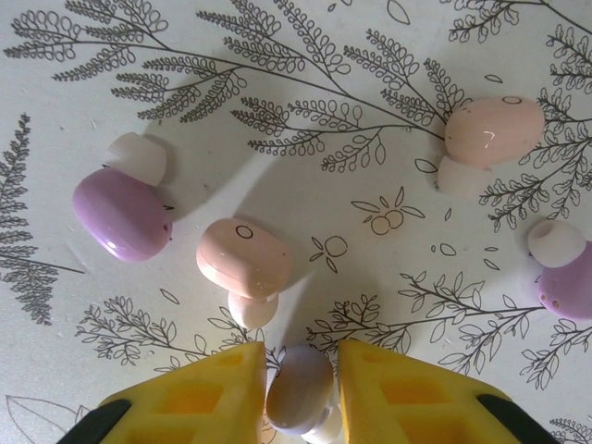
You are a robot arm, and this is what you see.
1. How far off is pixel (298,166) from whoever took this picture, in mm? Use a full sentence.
The camera is separated from pixel (298,166) by 88 mm.
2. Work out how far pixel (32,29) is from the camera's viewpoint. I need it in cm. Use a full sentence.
The distance from the camera to pixel (32,29) is 7.6 cm.
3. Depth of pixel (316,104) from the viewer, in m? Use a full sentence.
The camera sees pixel (316,104) at a depth of 0.086 m.
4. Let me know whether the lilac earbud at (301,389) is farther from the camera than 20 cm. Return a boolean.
False
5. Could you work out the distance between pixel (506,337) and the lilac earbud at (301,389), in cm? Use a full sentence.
The segment joining pixel (506,337) and the lilac earbud at (301,389) has a length of 6.4 cm.
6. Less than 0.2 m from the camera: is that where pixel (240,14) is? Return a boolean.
True
